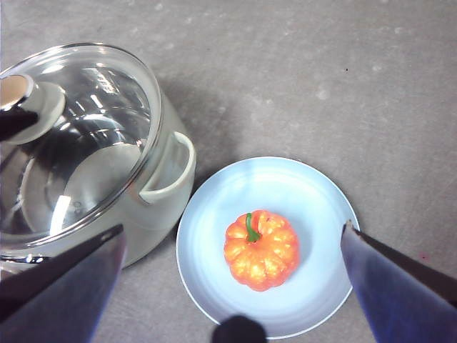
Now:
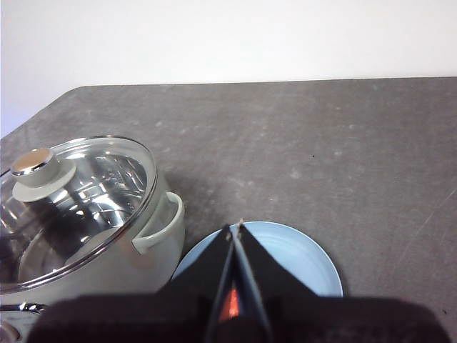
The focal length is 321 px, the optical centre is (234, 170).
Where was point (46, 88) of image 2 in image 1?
out of view
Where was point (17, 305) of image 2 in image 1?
[23, 258]
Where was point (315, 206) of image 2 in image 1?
[341, 138]
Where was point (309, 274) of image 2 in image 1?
[326, 219]
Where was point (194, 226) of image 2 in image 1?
[204, 152]
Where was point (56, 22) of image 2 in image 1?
out of view
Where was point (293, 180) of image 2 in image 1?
[320, 102]
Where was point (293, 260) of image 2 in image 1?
[311, 201]
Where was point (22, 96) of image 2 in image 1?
out of view
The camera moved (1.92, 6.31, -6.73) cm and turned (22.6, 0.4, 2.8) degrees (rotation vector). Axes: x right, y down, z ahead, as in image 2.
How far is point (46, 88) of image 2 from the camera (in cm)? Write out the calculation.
In image 1: out of view, so can't triangulate
Estimated depth ≈ 105.4 cm
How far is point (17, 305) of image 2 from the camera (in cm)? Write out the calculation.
In image 1: (23, 258)
Lens distortion: small
With the camera's turn undone = (23, 258) rotated by (-22.6, -0.4, -2.8) degrees = (-21, 435)
Shift in y = 435 - 305 = 130 px
Pixels from centre = 435 - 170 = 265 px
Depth = (focal length × move down - pixels from centre × move ahead) / shift = (321 × 6.31 - 265 × (-6.73)) / 130 = (2025.51 - (-1783.45)) / 130 = 3808.96 / 130 = 29.3 cm
